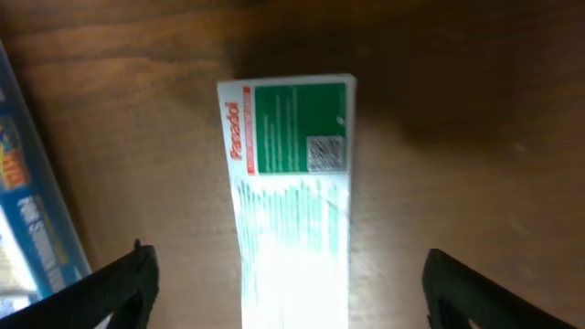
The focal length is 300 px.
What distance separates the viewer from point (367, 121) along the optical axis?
13.3 cm

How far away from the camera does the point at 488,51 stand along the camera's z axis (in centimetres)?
11.9

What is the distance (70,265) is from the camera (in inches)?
6.31

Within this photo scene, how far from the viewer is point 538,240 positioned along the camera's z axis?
0.138m

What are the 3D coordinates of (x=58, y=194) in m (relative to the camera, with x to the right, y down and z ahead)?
(-0.124, 0.017, 0.158)

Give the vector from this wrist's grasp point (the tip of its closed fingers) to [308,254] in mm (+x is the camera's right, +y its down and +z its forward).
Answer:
(8, 4, 31)

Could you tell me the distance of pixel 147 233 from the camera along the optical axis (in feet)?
0.537

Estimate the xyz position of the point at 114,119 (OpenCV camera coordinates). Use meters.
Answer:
(-0.088, -0.022, 0.147)

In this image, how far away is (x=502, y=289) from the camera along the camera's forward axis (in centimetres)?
6.8

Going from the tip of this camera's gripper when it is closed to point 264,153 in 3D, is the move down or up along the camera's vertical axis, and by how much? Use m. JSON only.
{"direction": "up", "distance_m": 0.039}

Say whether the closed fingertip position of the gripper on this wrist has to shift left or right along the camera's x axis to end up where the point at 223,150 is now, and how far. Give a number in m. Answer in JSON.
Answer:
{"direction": "left", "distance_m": 0.032}

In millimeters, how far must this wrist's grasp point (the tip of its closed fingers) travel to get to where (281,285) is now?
43

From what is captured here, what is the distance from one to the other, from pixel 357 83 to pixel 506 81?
61mm

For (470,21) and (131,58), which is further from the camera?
(131,58)

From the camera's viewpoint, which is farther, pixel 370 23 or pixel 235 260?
pixel 235 260

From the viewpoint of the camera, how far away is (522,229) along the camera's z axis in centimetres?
13.8

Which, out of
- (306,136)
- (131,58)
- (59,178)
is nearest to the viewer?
(306,136)

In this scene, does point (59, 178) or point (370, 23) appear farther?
point (59, 178)

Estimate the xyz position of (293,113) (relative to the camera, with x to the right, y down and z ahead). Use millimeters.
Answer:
(2, -18, 110)

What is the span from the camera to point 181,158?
0.149 m

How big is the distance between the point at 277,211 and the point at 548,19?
0.426 feet

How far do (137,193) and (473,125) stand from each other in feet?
0.547

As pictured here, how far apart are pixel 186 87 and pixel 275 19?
5.1cm

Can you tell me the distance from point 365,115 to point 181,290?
5.57 inches

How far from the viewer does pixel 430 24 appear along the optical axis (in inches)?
4.70

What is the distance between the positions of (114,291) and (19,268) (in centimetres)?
11.1

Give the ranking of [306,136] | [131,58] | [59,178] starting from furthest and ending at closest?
[59,178] → [131,58] → [306,136]
